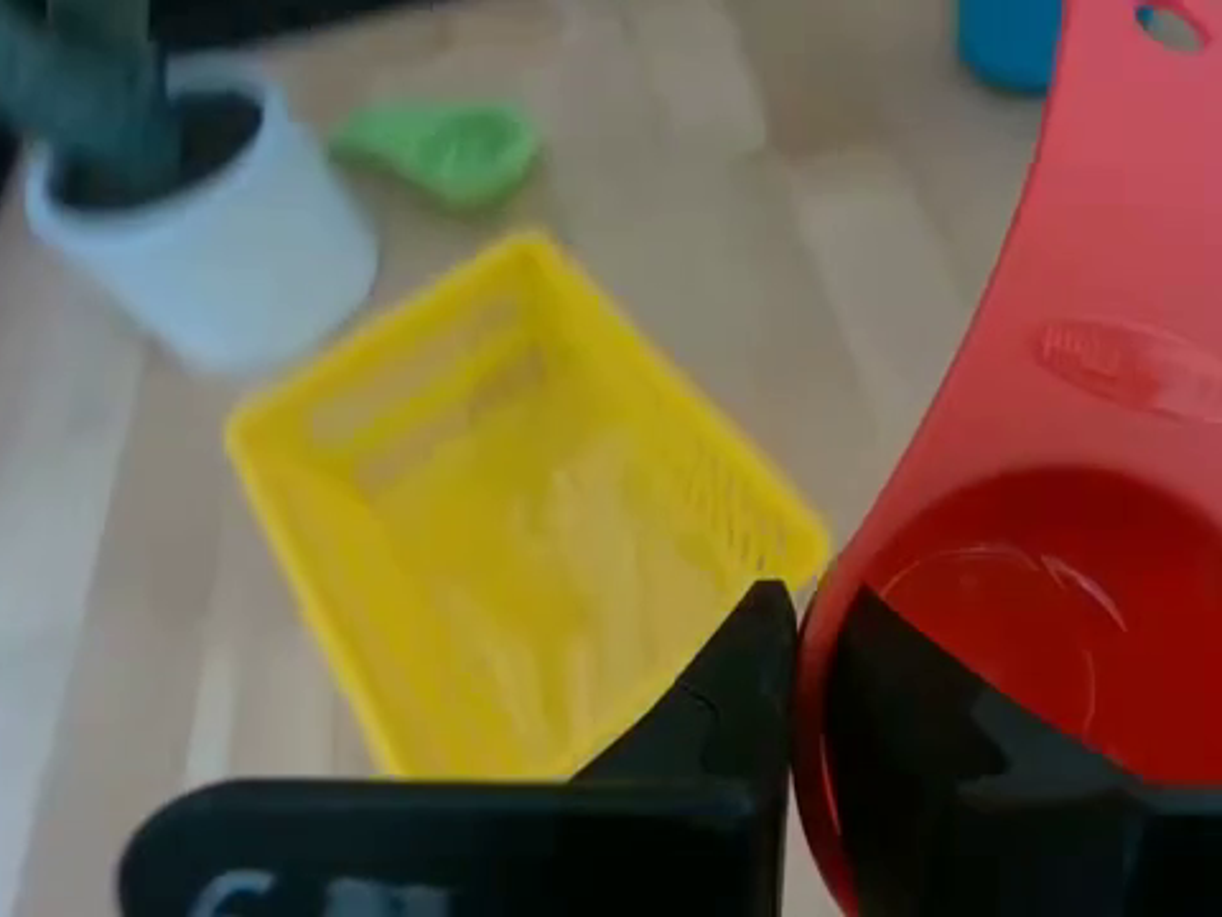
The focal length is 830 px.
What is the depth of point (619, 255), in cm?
33.8
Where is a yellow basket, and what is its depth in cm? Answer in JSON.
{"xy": [530, 518], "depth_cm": 27.6}
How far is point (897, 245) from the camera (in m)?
0.32
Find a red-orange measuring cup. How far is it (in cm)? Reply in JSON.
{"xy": [1080, 538], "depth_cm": 11.3}
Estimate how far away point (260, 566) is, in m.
0.29
